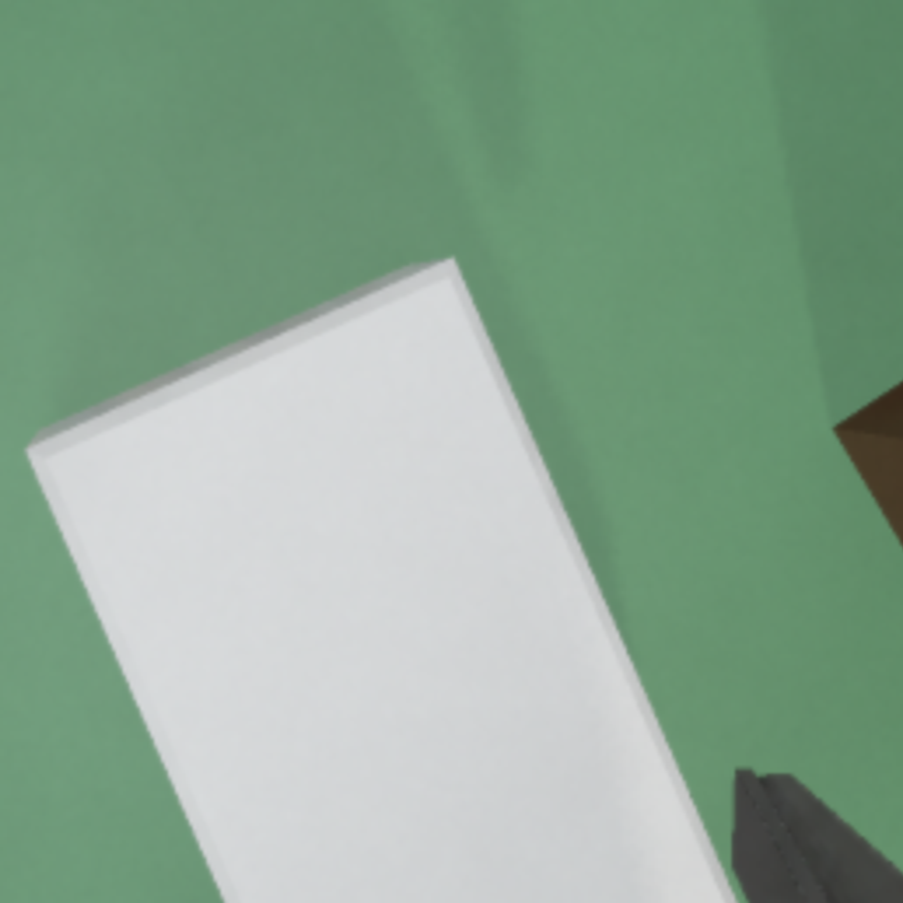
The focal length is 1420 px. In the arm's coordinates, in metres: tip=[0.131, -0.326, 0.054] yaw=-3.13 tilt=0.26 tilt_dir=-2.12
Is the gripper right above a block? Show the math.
Block: pixel (372, 628)
Going straight down, the gripper lands at: (329, 810)
Offset right in the image ≈ 0.003 m
Offset up in the image ≈ 0.015 m
Image right, in the arm's axes = (cos(yaw), sin(yaw)) = (cos(-3.13), sin(-3.13)) = (-1.000, -0.012)
Image up, in the arm's axes = (-sin(yaw), cos(yaw)) = (0.012, -1.000)
Move = offset right × image right + offset up × image up = 0.003 × (-1.000, -0.012) + 0.015 × (0.012, -1.000) = (-0.003, -0.015) m
New position = tip + move = (0.131, -0.326) + (-0.003, -0.015) = (0.128, -0.341) m
Length of the move = √((-0.003)² + (-0.015)²) = 0.015 m
Lined up (within 0.02 m)? 0.015 < 0.02, so yes
